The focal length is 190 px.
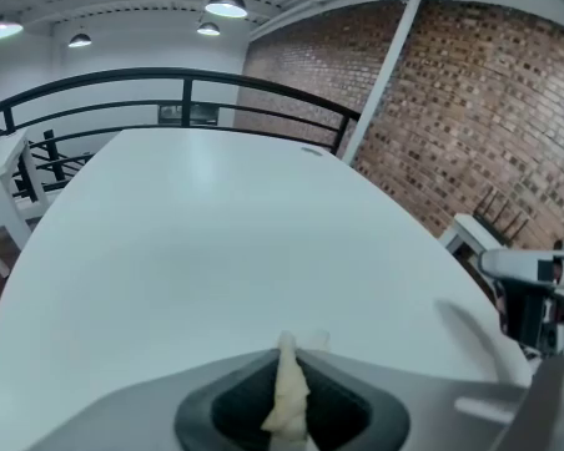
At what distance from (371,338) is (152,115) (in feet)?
18.385

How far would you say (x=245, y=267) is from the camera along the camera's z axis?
0.144 m

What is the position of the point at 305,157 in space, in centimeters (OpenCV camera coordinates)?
(5.7, -17.1, 46.6)

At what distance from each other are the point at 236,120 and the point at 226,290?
19.124 feet

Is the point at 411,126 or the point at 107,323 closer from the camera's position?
the point at 107,323

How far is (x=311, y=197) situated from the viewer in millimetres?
287

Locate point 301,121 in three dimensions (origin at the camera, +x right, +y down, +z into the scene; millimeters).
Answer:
(164, -889, 1536)

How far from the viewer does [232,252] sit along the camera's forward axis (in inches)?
6.05

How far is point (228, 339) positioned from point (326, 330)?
66mm

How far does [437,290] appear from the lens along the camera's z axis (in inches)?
7.42

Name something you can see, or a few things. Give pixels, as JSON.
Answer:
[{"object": "tissue", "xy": [287, 393]}]

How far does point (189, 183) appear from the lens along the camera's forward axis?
22.8cm

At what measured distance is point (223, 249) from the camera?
0.502 ft

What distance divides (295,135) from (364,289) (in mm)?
2882

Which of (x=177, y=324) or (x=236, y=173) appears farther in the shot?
(x=236, y=173)

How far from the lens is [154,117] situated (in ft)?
12.604

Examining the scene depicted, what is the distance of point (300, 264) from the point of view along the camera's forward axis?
0.163 meters

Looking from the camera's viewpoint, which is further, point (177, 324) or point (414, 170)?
point (414, 170)
